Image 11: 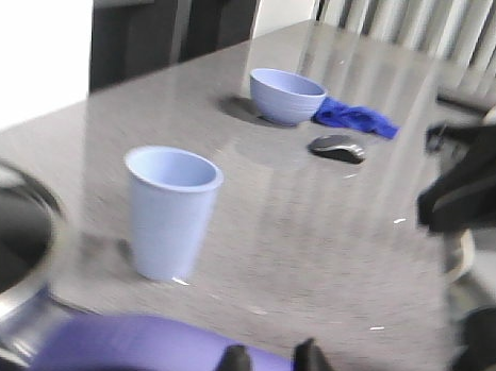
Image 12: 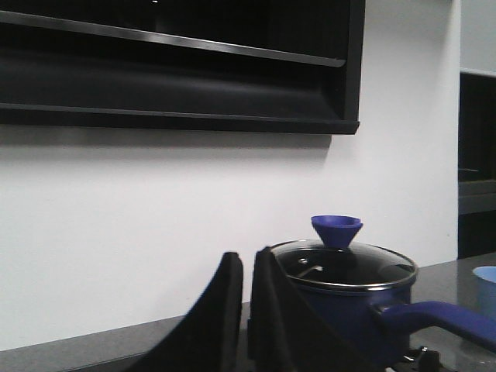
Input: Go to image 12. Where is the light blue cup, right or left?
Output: right
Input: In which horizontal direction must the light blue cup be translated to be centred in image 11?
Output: right
